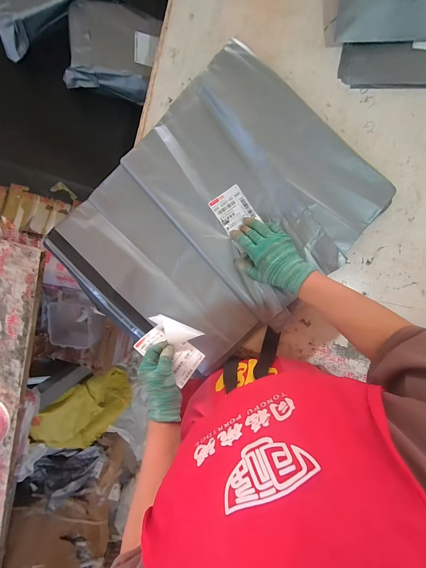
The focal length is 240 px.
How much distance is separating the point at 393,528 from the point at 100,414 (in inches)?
47.40

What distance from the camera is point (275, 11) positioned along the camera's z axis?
49.5cm

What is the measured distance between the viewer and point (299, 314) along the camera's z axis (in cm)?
54.5

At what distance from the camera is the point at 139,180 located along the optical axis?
0.511 meters

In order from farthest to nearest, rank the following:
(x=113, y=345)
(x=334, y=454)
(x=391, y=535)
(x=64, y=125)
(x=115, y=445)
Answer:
(x=115, y=445) → (x=113, y=345) → (x=64, y=125) → (x=334, y=454) → (x=391, y=535)

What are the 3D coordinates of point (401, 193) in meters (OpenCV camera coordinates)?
(0.414, -0.199, 0.520)

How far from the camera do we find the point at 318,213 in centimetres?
49.3

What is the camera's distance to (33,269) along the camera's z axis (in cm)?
57.2

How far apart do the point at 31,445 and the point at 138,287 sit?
853 mm

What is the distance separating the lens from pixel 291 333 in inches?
21.67

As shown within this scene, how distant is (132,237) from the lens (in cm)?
53.7

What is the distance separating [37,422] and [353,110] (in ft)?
4.320

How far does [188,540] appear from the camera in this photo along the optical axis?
205 mm

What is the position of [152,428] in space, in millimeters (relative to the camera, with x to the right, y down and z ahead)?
(-104, 247, 406)

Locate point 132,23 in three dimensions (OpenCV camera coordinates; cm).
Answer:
(-23.1, -74.9, 68.1)

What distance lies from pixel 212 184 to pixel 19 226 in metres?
0.553

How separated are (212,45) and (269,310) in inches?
22.70

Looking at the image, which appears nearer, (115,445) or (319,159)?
(319,159)

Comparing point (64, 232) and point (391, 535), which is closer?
point (391, 535)

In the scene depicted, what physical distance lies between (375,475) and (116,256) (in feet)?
1.777

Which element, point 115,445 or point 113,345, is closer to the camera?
point 113,345

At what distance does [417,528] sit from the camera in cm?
15.3

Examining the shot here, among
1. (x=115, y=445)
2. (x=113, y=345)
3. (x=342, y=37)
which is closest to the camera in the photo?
(x=342, y=37)
